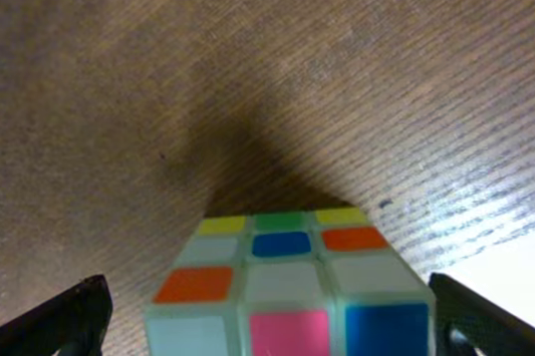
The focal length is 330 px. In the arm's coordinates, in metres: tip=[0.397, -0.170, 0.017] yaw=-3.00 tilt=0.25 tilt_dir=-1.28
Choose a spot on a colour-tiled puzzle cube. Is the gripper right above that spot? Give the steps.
Colour-tiled puzzle cube: pixel (290, 284)
Going straight down, the gripper lands at: (262, 257)
Gap right in the image ≈ 0.007 m
Gap up in the image ≈ 0.016 m (measured parallel to the ground, though from here the point appears below the landing spot)
Image right, in the arm's axes = (cos(yaw), sin(yaw)) = (cos(-3.00), sin(-3.00)) = (-0.990, -0.141)
Image up, in the arm's axes = (-sin(yaw), cos(yaw)) = (0.141, -0.990)
Move = gap right * image right + gap up * image up = 0.007 * (-0.990, -0.141) + 0.016 * (0.141, -0.990) = (-0.005, -0.017) m
New position = tip + move = (0.397, -0.170) + (-0.005, -0.017) = (0.392, -0.187) m
Length of the move = sqrt((-0.005)^2 + (-0.017)^2) = 0.018 m
Lined up (within 0.02 m)? 0.018 < 0.02, so yes
